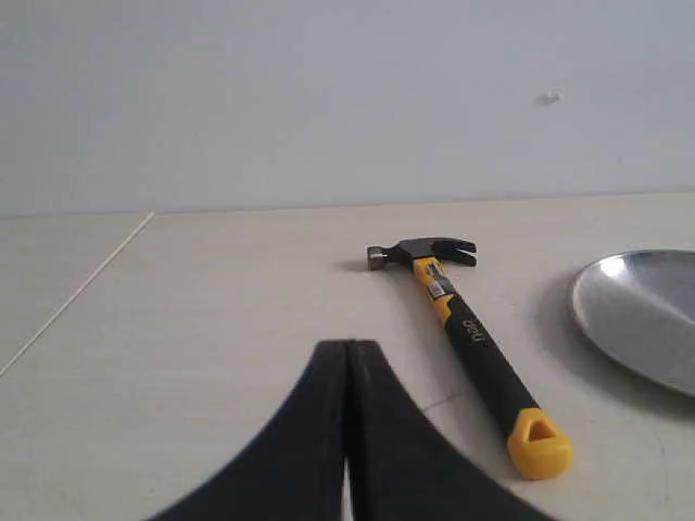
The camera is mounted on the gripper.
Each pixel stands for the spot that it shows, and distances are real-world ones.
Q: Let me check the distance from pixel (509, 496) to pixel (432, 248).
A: Roughly 19.5 inches.
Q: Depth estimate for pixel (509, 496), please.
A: About 2.5 inches.
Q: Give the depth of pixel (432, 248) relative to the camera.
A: About 21.9 inches from the camera.
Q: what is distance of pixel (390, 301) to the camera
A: It's 20.1 inches away.
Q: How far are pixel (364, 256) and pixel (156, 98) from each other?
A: Around 12.6 inches, point to point.
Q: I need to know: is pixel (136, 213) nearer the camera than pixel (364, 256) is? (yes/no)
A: No
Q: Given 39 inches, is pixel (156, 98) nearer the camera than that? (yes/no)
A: Yes
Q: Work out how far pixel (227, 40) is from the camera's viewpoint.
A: Its depth is about 24.3 inches.
